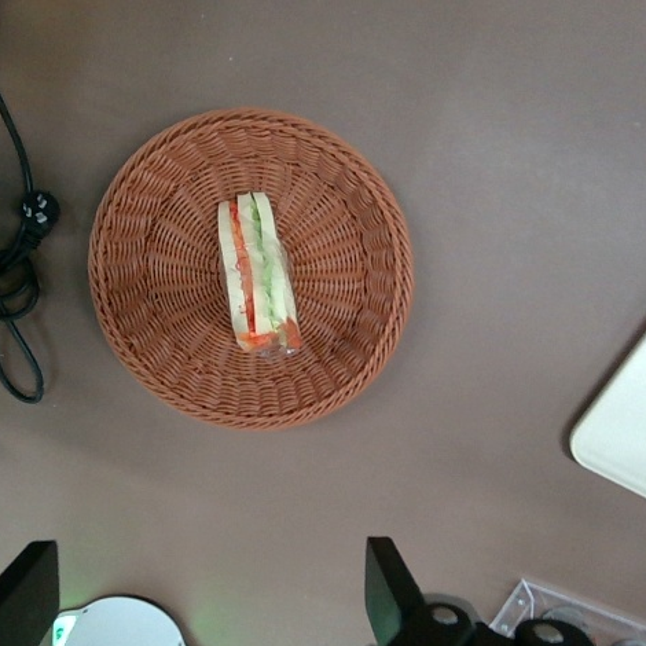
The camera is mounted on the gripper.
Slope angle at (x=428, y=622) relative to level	79 degrees
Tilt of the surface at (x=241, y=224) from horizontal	47 degrees
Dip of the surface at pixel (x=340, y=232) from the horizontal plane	7 degrees
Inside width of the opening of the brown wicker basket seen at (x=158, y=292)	27 cm
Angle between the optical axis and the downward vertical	16 degrees
